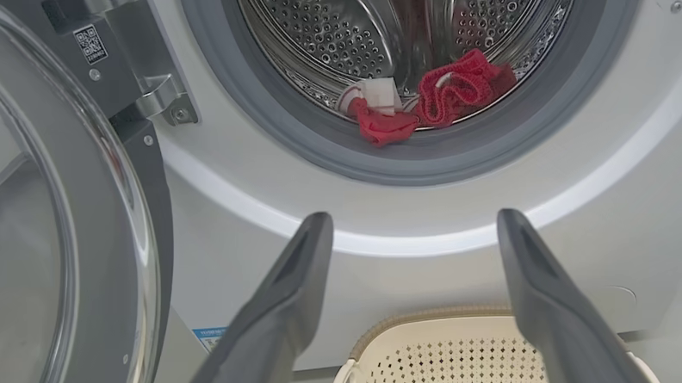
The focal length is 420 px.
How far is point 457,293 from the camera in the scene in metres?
0.461

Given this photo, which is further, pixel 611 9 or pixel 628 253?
pixel 628 253

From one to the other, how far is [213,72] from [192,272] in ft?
0.747

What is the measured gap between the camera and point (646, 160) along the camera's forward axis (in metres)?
0.329

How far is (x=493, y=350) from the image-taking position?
1.563 ft

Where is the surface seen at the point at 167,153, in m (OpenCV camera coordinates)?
(-0.144, -0.032, 0.378)

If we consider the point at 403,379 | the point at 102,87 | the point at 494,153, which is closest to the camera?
the point at 102,87

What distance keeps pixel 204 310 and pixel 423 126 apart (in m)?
0.330

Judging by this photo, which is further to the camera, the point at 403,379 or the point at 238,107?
the point at 403,379

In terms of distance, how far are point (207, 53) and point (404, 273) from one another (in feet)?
0.917

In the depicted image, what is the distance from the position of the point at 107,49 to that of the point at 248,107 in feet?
0.364

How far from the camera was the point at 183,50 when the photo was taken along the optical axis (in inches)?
12.99

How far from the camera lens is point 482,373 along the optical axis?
0.496 meters

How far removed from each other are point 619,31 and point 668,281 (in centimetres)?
31.6

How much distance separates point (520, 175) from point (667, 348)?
432mm

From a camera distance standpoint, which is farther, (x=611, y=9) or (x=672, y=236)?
(x=672, y=236)

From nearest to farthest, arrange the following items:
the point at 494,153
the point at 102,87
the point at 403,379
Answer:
the point at 102,87
the point at 494,153
the point at 403,379

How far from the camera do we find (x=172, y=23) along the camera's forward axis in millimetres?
317

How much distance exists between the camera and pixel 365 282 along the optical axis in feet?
1.513

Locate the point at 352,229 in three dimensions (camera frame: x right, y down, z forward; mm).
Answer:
(13, 38, 428)

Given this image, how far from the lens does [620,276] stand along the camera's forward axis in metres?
0.427

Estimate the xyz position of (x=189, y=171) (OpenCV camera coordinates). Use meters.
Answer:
(-0.130, -0.018, 0.387)

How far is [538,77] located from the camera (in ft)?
1.150
